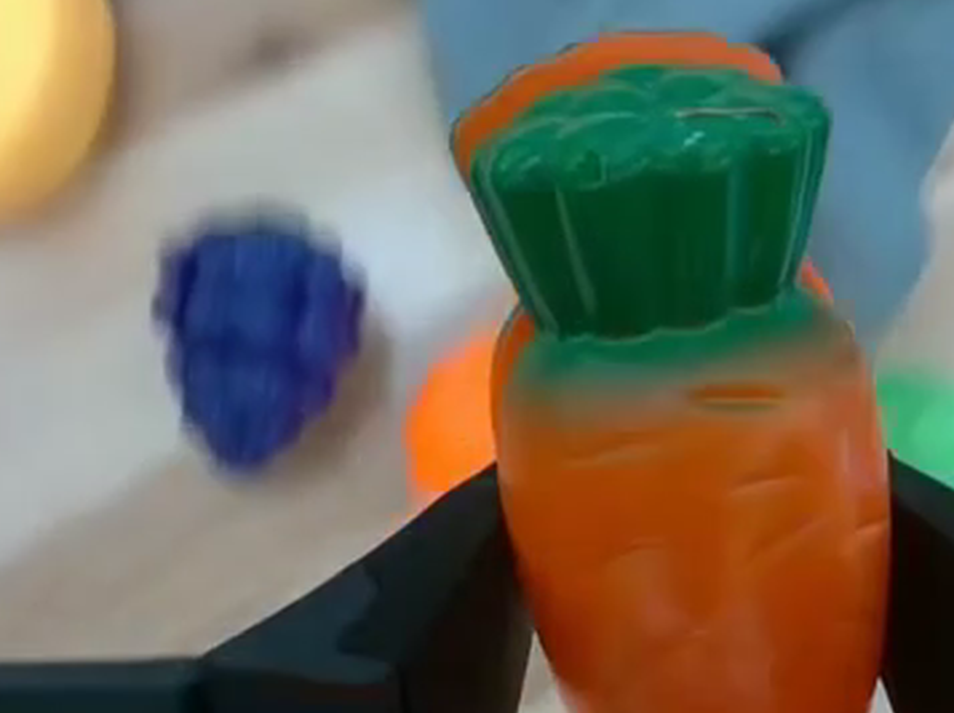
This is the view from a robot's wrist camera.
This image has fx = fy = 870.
Would sliding the purple grapes near (257, 343) rightward in the image start closing the horizontal gap to the orange toy carrot?
1. yes
2. no
Answer: 1
One person says the purple grapes near (257, 343) is left of the orange toy carrot in the camera view; another says right. Which word did the correct person use: left or right?
1. right
2. left
Answer: 2
